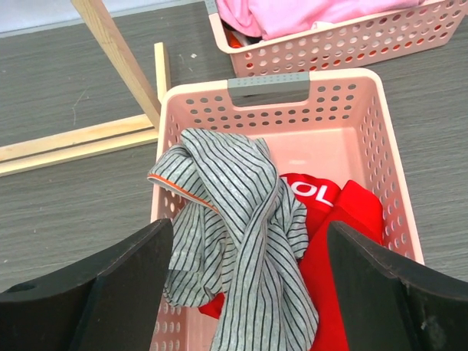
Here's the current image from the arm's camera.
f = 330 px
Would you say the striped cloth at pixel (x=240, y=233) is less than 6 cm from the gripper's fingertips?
No.
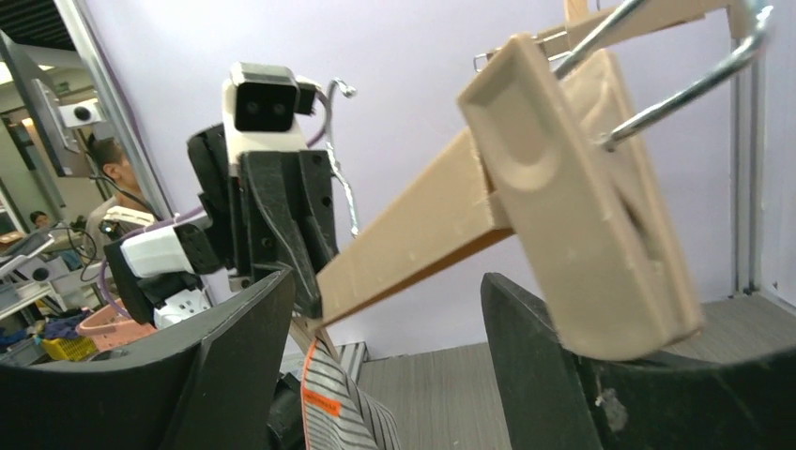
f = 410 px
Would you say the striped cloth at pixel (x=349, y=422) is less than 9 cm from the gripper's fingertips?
No.
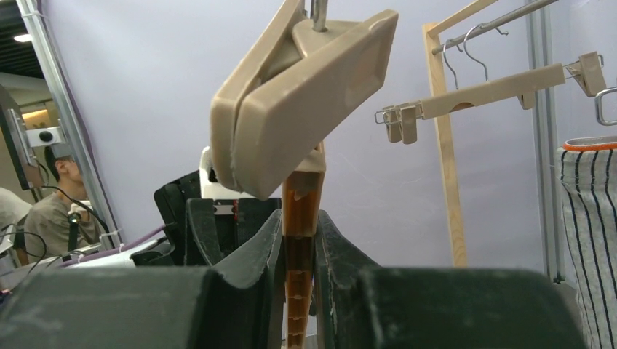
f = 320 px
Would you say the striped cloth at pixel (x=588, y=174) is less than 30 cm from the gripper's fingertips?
Yes.
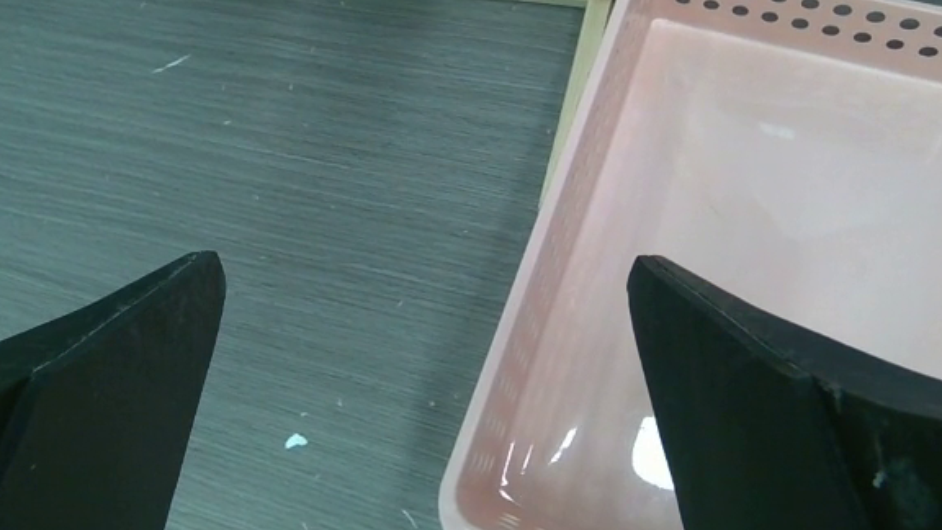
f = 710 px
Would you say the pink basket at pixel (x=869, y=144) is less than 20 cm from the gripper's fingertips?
No.
